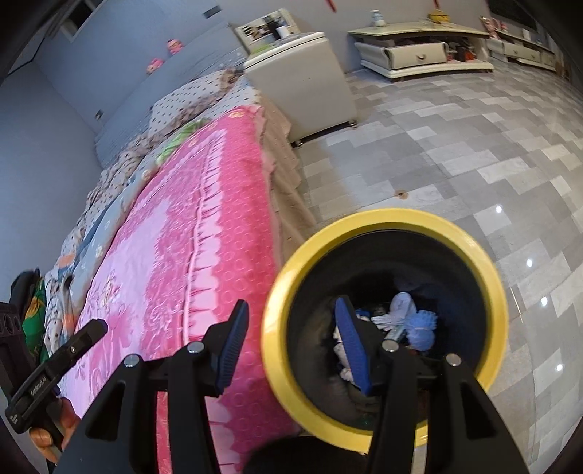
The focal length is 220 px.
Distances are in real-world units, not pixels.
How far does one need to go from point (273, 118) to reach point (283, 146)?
0.224 meters

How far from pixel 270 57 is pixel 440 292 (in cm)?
118.6

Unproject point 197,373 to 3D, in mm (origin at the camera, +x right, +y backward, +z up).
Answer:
(-33, -65, -43)

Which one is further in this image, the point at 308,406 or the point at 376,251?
the point at 376,251

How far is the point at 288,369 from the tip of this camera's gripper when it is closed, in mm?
129

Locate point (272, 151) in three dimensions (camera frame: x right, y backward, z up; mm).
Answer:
(-60, -651, 302)

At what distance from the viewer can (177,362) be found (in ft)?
0.212

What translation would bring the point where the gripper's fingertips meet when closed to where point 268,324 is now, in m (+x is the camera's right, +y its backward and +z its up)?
(-0.027, -0.113, -0.049)

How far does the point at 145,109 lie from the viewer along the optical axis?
4.814ft

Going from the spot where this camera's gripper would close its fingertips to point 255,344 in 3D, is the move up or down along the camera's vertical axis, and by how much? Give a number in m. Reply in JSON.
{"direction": "down", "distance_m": 0.068}

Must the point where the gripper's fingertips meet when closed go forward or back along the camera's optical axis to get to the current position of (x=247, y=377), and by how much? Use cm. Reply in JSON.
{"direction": "forward", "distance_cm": 7.0}

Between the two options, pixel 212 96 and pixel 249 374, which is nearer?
pixel 249 374

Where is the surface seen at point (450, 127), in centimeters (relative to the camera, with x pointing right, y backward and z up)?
(85.1, -84.2, 64.7)

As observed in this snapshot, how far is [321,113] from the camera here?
107.9cm

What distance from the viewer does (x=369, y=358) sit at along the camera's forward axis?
72mm

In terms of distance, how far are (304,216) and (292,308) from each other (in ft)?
1.396

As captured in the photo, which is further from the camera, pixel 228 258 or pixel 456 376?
pixel 228 258

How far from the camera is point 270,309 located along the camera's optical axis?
0.826 feet

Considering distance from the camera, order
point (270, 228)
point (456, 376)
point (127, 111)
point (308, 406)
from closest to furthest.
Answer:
point (456, 376) < point (308, 406) < point (270, 228) < point (127, 111)

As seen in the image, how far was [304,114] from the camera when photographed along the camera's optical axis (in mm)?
1074

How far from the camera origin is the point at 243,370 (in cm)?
20.3

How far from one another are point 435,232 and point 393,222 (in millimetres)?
55

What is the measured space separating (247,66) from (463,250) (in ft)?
3.925

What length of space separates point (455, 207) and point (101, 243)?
1.350 m

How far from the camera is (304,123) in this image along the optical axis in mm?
1124

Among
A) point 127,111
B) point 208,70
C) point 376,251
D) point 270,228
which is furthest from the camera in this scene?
point 127,111

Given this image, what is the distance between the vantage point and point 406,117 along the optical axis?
101.4cm
